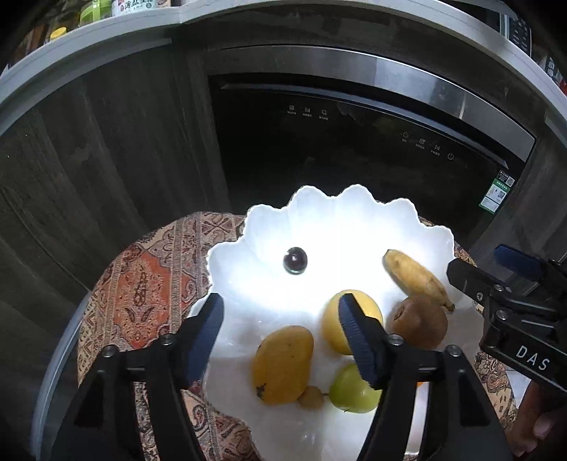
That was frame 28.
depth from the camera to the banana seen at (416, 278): 19.8 centimetres
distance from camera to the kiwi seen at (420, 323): 15.5 centimetres
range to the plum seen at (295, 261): 22.5 centimetres
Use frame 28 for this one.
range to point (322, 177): 40.1 centimetres
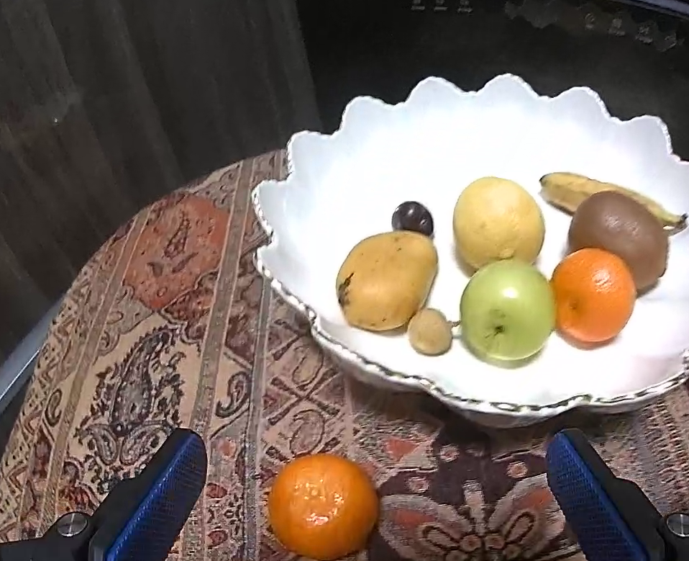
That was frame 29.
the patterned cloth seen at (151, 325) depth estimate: 28.5 centimetres
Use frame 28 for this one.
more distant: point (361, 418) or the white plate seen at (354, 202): the white plate seen at (354, 202)
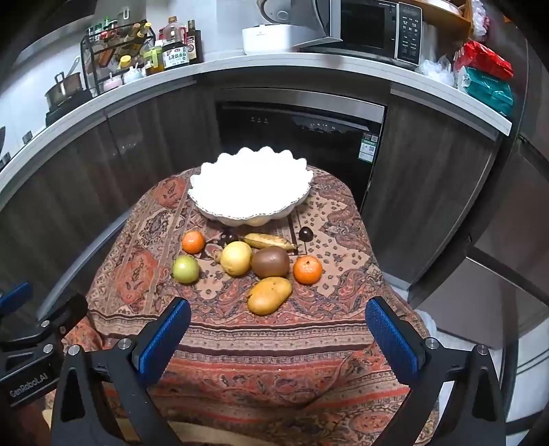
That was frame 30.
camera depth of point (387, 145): 47.8 centimetres
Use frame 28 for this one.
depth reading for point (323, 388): 16.2 centimetres
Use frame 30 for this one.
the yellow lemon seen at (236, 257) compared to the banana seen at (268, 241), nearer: the yellow lemon
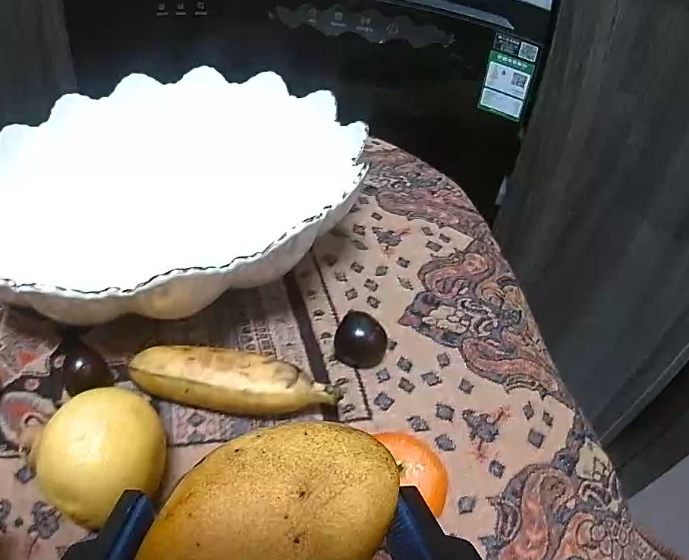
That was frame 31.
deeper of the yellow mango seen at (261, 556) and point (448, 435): point (448, 435)
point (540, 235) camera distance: 50.9 centimetres
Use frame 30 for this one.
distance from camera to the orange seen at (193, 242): 38.0 centimetres
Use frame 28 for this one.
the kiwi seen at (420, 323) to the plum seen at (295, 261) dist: 14.0 centimetres
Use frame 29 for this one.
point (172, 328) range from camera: 27.8 centimetres
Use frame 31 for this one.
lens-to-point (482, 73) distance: 42.0 centimetres
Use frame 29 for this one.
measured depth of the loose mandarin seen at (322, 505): 15.4 centimetres
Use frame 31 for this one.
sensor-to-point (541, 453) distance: 21.7 centimetres
